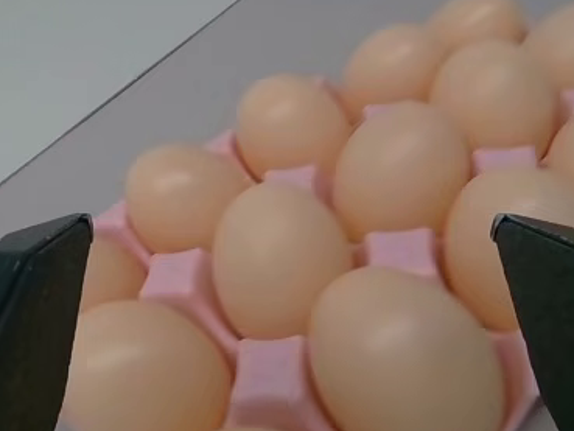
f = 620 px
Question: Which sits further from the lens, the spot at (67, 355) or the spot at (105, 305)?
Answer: the spot at (105, 305)

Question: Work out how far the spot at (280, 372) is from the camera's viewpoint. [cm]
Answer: approximately 14.4 cm

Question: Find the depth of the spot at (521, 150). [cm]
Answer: approximately 18.8 cm

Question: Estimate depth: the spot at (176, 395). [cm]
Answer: approximately 14.2 cm

